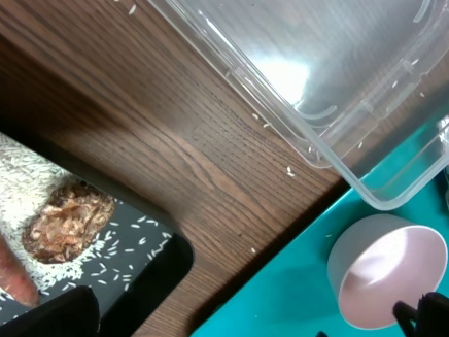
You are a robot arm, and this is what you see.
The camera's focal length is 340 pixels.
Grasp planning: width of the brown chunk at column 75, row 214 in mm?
Around 36 mm.
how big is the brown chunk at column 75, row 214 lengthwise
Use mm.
Around 62 mm.
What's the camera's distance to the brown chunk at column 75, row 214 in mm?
Around 218 mm.
